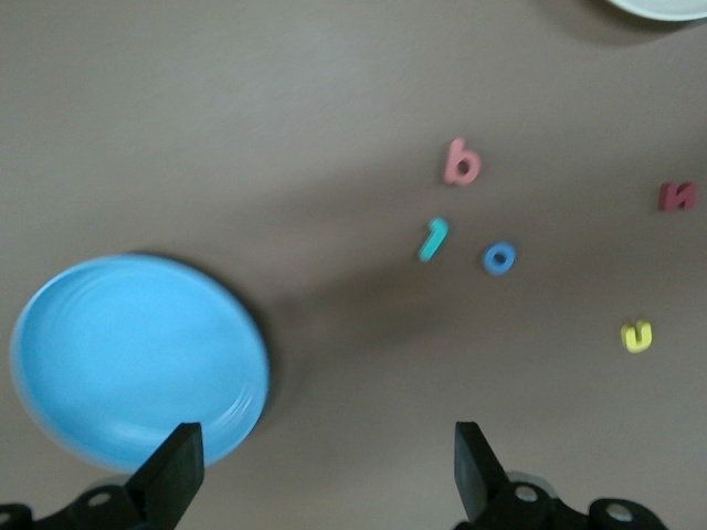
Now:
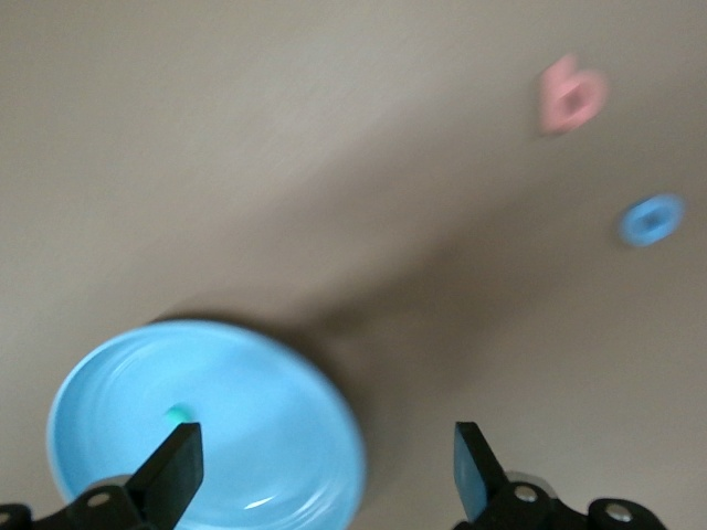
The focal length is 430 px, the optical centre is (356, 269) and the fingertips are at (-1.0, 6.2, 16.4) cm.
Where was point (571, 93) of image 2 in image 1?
[461, 162]
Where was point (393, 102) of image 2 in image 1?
[347, 137]
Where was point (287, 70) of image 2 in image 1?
[274, 94]
